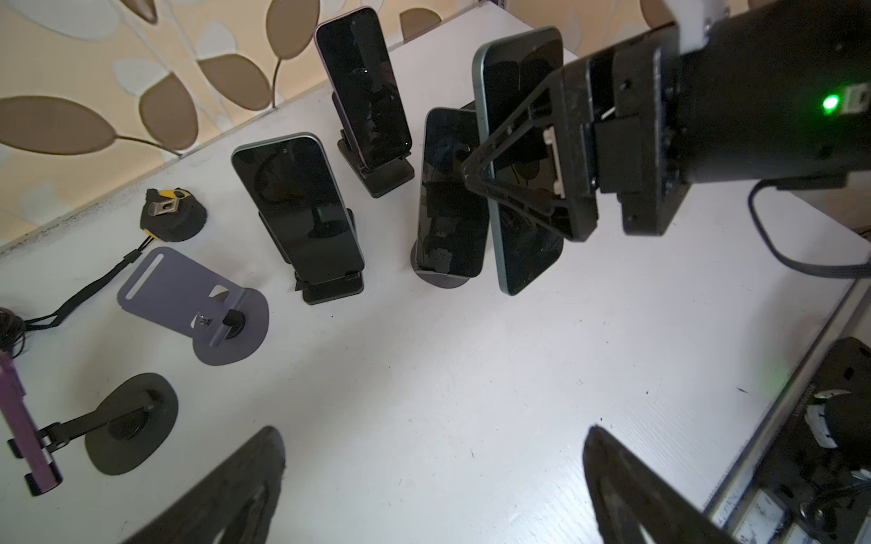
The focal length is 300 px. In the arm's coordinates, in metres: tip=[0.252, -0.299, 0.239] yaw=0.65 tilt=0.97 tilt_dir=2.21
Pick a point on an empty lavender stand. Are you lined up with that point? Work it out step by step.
Empty lavender stand: pixel (188, 292)
Where the gripper would land if lowered straight down: (430, 448)
Offset right in the picture ≈ -0.221 m
Offset up in the picture ≈ 0.119 m
Picture right, in the arm's axes = (cos(yaw), sin(yaw)) = (cos(0.65), sin(0.65)) = (0.796, 0.605)
Picture up, in the arm's axes = (-sin(yaw), cos(yaw)) = (-0.605, 0.796)
Move = offset right × picture right + offset up × picture up = -0.221 × (0.796, 0.605) + 0.119 × (-0.605, 0.796) = (-0.248, -0.039) m
New position = tip + move = (0.252, -0.299) + (-0.248, -0.039) = (0.004, -0.338) m
Length of the move = √((-0.248)² + (-0.039)²) = 0.251 m
Lined up (within 0.02 m)? 0.251 ≥ 0.02, so no
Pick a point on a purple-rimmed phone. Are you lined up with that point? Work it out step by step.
Purple-rimmed phone: pixel (363, 89)
Where the gripper would land if lowered straight down: (430, 448)
Offset right in the picture ≈ -0.074 m
Offset up in the picture ≈ 0.329 m
Picture right, in the arm's axes = (cos(yaw), sin(yaw)) = (cos(0.65), sin(0.65)) = (0.796, 0.605)
Picture up, in the arm's axes = (-sin(yaw), cos(yaw)) = (-0.605, 0.796)
Move = offset right × picture right + offset up × picture up = -0.074 × (0.796, 0.605) + 0.329 × (-0.605, 0.796) = (-0.258, 0.217) m
New position = tip + move = (0.252, -0.299) + (-0.258, 0.217) = (-0.006, -0.082) m
Length of the move = √((-0.258)² + 0.217²) = 0.337 m
Lined up (within 0.02 m)? 0.337 ≥ 0.02, so no
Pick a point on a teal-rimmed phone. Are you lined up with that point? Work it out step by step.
Teal-rimmed phone: pixel (297, 212)
Where the gripper would land if lowered straight down: (430, 448)
Offset right in the picture ≈ -0.120 m
Offset up in the picture ≈ 0.177 m
Picture right, in the arm's axes = (cos(yaw), sin(yaw)) = (cos(0.65), sin(0.65)) = (0.796, 0.605)
Picture up, in the arm's axes = (-sin(yaw), cos(yaw)) = (-0.605, 0.796)
Move = offset right × picture right + offset up × picture up = -0.120 × (0.796, 0.605) + 0.177 × (-0.605, 0.796) = (-0.203, 0.068) m
New position = tip + move = (0.252, -0.299) + (-0.203, 0.068) = (0.049, -0.231) m
Length of the move = √((-0.203)² + 0.068²) = 0.214 m
Lined up (within 0.02 m)? 0.214 ≥ 0.02, so no
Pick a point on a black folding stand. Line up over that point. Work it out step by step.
Black folding stand: pixel (335, 288)
Where the gripper would land if lowered straight down: (430, 448)
Offset right in the picture ≈ -0.109 m
Offset up in the picture ≈ 0.154 m
Picture right, in the arm's axes = (cos(yaw), sin(yaw)) = (cos(0.65), sin(0.65)) = (0.796, 0.605)
Picture up, in the arm's axes = (-sin(yaw), cos(yaw)) = (-0.605, 0.796)
Move = offset right × picture right + offset up × picture up = -0.109 × (0.796, 0.605) + 0.154 × (-0.605, 0.796) = (-0.180, 0.057) m
New position = tip + move = (0.252, -0.299) + (-0.180, 0.057) = (0.072, -0.242) m
Length of the move = √((-0.180)² + 0.057²) = 0.189 m
Lined up before moving (within 0.02 m)? 0.189 ≥ 0.02, so no
